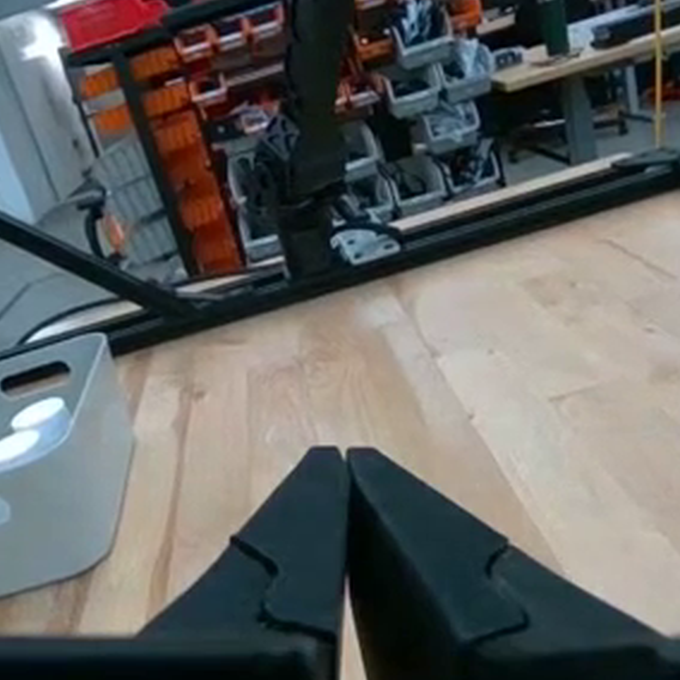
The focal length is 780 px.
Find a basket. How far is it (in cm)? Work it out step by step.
Location: (101, 20)
Edge pixels: (66, 31), (159, 0)
Apparent size = √((159 - 66)² + (31 - 0)²) = 98 px
Physical size ≈ 33.6 cm
Depth = focal length × physical size / apparent size = 780 × 33.6 / 98 = 267.4 cm
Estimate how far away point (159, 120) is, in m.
2.930
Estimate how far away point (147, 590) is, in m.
0.422
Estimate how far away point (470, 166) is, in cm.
266.8
